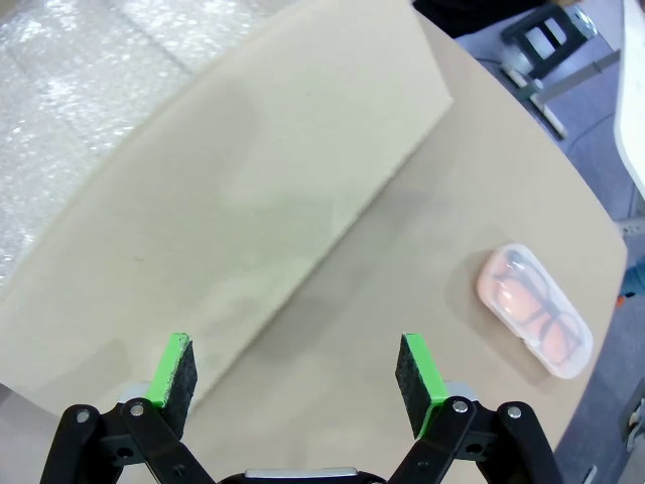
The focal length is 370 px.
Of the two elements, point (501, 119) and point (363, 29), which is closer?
point (363, 29)

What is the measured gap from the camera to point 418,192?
28.6 cm

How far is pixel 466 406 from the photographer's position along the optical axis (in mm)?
92

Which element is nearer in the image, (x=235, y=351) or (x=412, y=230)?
(x=235, y=351)

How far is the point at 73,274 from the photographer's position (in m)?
0.136

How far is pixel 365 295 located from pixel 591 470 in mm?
2332

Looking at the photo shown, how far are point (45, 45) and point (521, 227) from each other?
18.05 inches

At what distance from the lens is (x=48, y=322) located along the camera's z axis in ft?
0.436

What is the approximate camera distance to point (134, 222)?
14.9 centimetres

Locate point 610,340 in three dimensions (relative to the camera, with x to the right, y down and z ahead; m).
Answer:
(1.599, 0.505, 1.536)

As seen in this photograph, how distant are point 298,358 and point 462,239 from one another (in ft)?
0.540

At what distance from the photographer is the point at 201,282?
18.1 centimetres

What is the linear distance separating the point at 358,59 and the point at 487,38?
180.1cm

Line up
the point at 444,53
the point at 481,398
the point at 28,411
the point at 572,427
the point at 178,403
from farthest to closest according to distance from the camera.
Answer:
the point at 572,427 → the point at 444,53 → the point at 481,398 → the point at 28,411 → the point at 178,403

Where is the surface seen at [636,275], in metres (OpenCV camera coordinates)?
(1.308, 0.109, 1.114)

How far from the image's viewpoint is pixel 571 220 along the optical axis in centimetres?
33.8

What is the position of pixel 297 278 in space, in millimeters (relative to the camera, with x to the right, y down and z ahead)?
(-15, 18, 220)

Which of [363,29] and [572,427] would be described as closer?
[363,29]

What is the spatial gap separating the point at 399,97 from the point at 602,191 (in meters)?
2.075

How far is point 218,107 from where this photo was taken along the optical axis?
159mm

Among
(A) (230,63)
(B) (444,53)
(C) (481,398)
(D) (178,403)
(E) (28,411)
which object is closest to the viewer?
(D) (178,403)

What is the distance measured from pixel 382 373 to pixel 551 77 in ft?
6.660

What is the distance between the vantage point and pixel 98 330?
15.1cm
